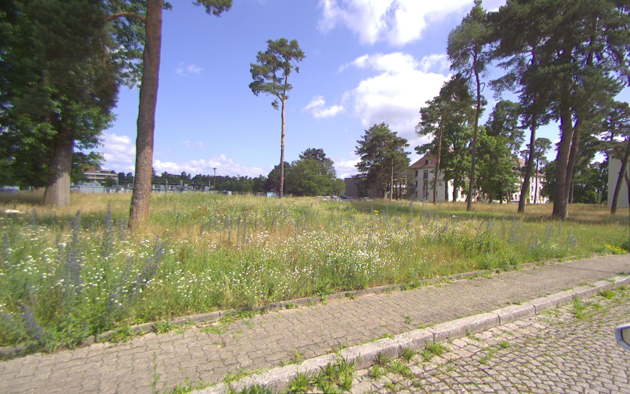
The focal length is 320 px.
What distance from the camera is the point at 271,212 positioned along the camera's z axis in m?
14.1

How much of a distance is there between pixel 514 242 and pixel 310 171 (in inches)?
2764

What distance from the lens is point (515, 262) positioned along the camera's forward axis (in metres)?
6.85

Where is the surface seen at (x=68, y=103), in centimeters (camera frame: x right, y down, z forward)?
(-1525, -566, 1980)

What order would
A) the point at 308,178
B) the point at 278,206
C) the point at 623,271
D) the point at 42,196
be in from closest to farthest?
the point at 623,271 → the point at 278,206 → the point at 42,196 → the point at 308,178

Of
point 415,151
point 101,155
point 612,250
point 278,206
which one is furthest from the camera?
point 415,151

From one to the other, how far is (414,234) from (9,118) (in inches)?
895

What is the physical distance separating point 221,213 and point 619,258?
42.1 feet

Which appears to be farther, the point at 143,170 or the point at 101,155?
the point at 101,155

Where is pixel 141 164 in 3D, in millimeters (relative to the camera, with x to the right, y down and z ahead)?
(-5758, -1097, 10586)

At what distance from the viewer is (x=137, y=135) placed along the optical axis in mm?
10487

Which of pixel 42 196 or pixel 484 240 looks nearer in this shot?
pixel 484 240

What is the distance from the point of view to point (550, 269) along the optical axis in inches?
258

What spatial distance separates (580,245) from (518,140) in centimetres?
8323

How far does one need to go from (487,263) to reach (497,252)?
746 millimetres

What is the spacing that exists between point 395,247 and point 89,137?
22850 millimetres

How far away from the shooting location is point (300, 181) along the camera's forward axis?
7569 centimetres

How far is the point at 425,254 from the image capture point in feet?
20.8

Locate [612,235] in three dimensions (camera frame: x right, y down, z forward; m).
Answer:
(9.99, 1.19, 10.94)

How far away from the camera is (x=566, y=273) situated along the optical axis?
6241mm

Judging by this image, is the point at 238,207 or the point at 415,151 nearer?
the point at 238,207

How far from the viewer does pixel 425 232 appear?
23.9 feet

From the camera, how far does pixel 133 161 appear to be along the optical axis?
10.6 meters
